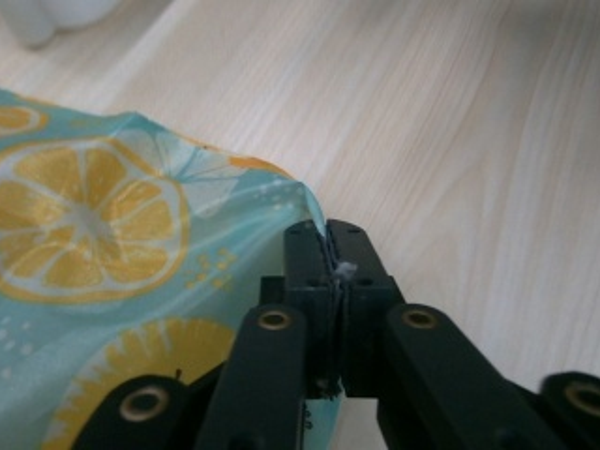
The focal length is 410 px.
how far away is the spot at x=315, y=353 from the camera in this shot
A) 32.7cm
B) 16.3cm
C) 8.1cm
C) 8.1cm
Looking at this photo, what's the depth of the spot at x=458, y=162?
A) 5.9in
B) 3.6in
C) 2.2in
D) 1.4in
A) 5.9in
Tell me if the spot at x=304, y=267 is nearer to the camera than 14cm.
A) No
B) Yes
B) Yes
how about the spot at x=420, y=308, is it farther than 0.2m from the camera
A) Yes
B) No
B) No
